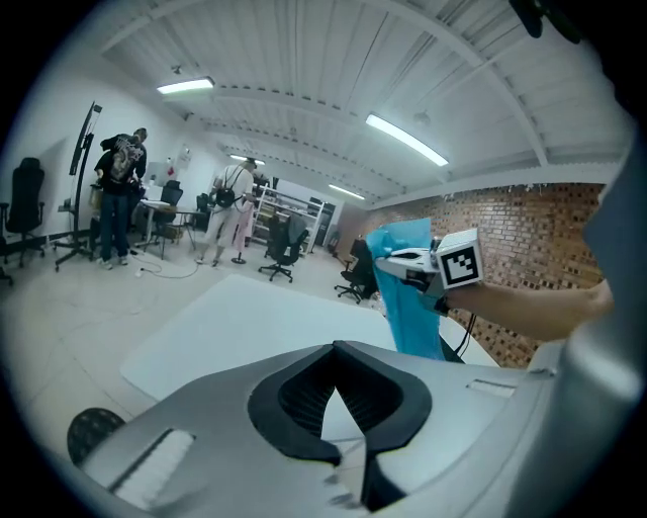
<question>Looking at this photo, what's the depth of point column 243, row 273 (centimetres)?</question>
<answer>~231.4 centimetres.</answer>
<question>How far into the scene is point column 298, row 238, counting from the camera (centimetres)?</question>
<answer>~238.8 centimetres.</answer>
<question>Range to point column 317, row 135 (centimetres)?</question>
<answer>~247.0 centimetres.</answer>
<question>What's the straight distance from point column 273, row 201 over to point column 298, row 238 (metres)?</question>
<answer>~2.950 metres.</answer>
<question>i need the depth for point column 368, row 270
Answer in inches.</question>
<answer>~114.0 inches.</answer>
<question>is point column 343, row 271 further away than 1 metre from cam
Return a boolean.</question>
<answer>True</answer>
